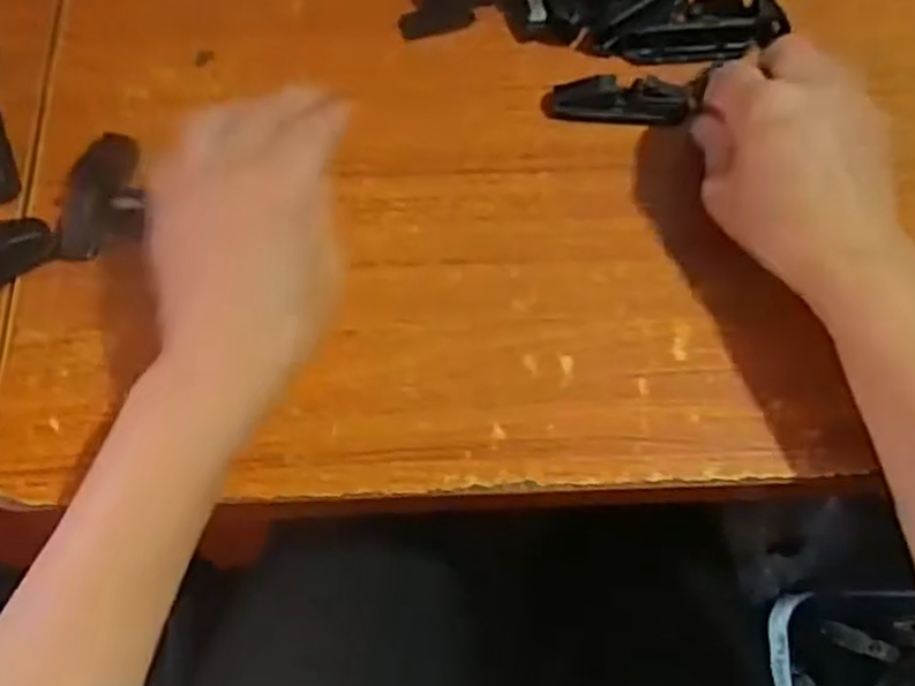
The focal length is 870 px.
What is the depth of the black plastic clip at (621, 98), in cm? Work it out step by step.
Edges: (544, 95), (698, 105)
Physical size ≈ 8.5 cm
Size in pixels = √((698 − 544)² + (105 − 95)²) = 154 px
Depth = focal length × physical size ÷ size in pixels = 870 × 8.5 ÷ 154 = 48.0 cm
